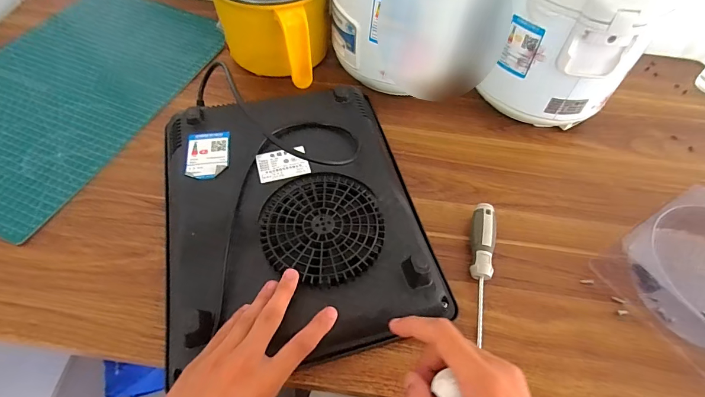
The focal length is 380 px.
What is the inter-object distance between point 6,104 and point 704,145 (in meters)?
0.985

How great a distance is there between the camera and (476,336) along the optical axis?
368mm

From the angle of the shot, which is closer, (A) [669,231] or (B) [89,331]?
(B) [89,331]

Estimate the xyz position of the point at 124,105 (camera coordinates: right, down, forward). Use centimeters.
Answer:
(-32.5, -13.4, 54.8)

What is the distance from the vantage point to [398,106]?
56.1 centimetres

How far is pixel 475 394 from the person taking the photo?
225 mm

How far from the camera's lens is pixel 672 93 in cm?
61.2

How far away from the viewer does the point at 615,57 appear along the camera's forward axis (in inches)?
16.59

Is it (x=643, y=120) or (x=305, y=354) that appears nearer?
(x=305, y=354)

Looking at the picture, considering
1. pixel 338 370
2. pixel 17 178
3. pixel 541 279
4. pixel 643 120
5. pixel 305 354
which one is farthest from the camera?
pixel 643 120

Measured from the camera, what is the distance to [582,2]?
387 mm

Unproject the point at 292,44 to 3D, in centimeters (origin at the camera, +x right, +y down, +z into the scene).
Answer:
(-7.8, -19.9, 49.1)

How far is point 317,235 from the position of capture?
0.376 m

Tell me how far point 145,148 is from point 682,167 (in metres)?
0.734

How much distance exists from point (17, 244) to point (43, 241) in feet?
0.084

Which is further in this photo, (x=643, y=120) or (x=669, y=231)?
(x=643, y=120)

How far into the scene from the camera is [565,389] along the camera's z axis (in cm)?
35.1

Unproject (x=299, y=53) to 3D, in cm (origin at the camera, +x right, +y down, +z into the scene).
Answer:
(-7.0, -19.2, 50.3)

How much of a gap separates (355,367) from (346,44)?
1.347 ft

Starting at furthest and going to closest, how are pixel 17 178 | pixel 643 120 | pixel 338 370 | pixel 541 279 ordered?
pixel 643 120
pixel 17 178
pixel 541 279
pixel 338 370

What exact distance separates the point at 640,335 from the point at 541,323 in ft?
0.318

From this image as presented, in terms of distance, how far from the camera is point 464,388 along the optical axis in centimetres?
23.1

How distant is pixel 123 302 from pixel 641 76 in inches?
32.82
